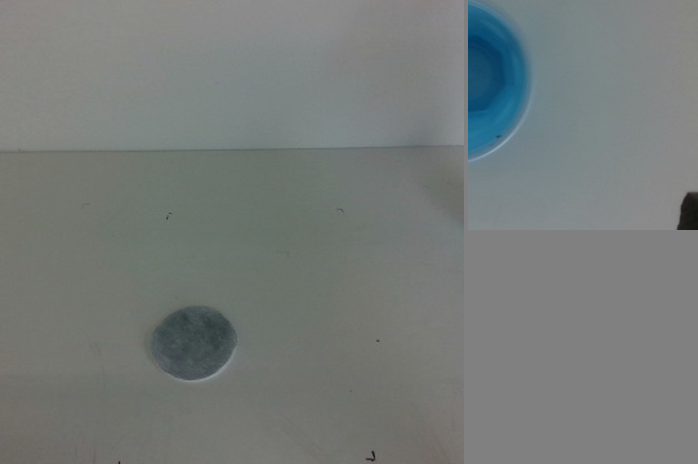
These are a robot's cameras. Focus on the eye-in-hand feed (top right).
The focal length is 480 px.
Q1. Please tell me the depth of the spot at pixel 641,190 as seen from the camera. [cm] Answer in JSON.
A1. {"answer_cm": 29.0}

Q2. Measure the spot at pixel 590,11 to the spot at pixel 541,89, straight line. [cm] Answer in JSON.
A2. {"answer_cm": 5.3}

Q3. I'd like the distance from the camera to the spot at pixel 524,171. [cm] Answer in JSON.
A3. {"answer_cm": 27.9}

Q4. Tell me how far into the scene the spot at pixel 560,105 sits, measured from the camera. [cm] Answer in JSON.
A4. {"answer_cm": 28.0}

Q5. How far into the scene is the spot at pixel 544,220, counting from the camera? [cm] Answer in JSON.
A5. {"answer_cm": 28.3}

Q6. Can you tell how far the spot at pixel 541,89 is from the camera? [cm] Answer in JSON.
A6. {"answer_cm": 27.8}

Q7. If you measured straight from the spot at pixel 560,105 to the spot at pixel 544,220 with a ruler, what would you get? [cm] Answer in JSON.
A7. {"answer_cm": 6.8}

